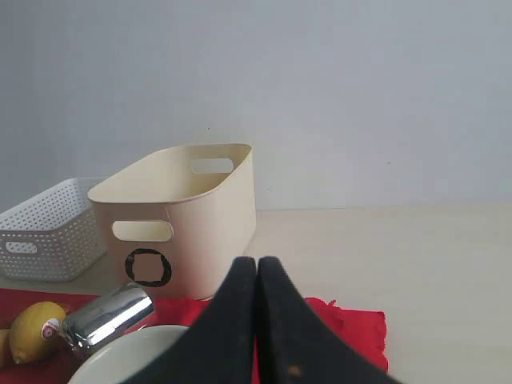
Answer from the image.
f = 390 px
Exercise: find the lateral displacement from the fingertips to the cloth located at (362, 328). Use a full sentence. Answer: Compared with the fingertips, the cloth sits off to the side by 0.108 m to the right.
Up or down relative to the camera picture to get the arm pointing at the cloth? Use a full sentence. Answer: Going by the hand-eye camera, the hand must shift toward the cloth down.
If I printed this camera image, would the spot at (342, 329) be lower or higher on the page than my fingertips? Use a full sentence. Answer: The spot at (342, 329) is lower in the camera image.
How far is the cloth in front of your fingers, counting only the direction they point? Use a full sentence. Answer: Ignoring sideways offset, the cloth is ahead of the fingertips along the gripper's pointing direction by 0.210 m.
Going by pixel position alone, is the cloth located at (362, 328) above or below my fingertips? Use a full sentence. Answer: The cloth located at (362, 328) appears below the fingertips in the photo.
